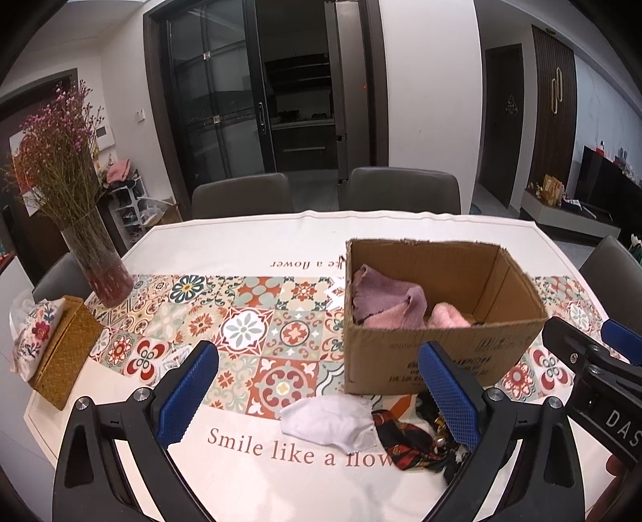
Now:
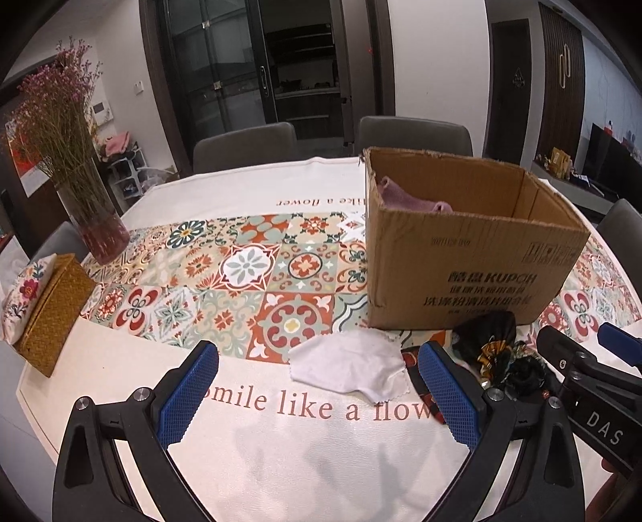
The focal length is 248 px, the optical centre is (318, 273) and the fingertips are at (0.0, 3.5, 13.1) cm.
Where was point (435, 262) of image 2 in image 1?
[395, 358]
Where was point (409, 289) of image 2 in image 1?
[375, 372]
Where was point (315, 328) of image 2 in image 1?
[302, 391]
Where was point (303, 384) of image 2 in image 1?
[292, 437]
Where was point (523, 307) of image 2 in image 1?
[482, 377]
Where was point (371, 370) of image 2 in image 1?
[346, 428]
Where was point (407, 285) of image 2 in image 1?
[373, 370]
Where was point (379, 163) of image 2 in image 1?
[359, 252]
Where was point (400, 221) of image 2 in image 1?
[364, 335]
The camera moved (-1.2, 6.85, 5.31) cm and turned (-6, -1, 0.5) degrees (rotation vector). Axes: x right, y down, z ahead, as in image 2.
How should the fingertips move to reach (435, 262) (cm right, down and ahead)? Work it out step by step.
Match in image 1: (395, 358)
Lens distortion: too large to triangulate
Estimated depth ≈ 18.4 cm
Right of the camera ≈ 9.5 cm
Down from the camera ≈ -0.9 cm
Offset = (right, down, depth) - fingertips = (9.5, -0.9, 18.4) - (0.0, 3.5, 13.1) = (9.5, -4.4, 5.3) cm
Between the fingers? no
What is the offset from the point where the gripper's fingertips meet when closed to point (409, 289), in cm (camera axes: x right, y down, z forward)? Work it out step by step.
Match in image 1: (375, 372)
Lens distortion: too large to triangulate
Estimated depth ≈ 20.9 cm
Right of the camera ≈ 8.1 cm
Down from the camera ≈ 1.4 cm
Offset = (right, down, depth) - fingertips = (8.1, 1.4, 20.9) - (0.0, 3.5, 13.1) = (8.1, -2.1, 7.8) cm
Between the fingers? no
